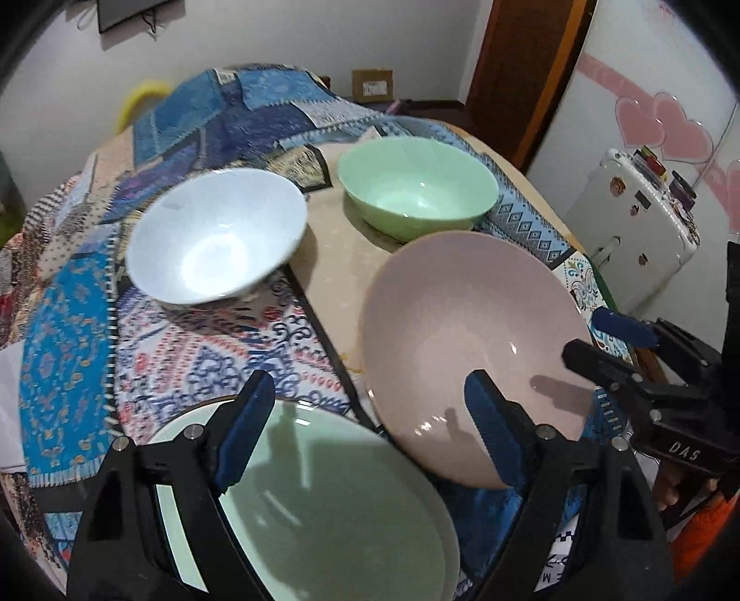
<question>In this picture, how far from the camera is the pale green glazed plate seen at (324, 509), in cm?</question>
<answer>I'd say 11.8 centimetres.</answer>
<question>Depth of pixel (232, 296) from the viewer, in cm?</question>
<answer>I'd estimate 15.0 centimetres.</answer>
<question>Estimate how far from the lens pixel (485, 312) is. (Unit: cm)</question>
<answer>Maybe 19.8 centimetres.</answer>
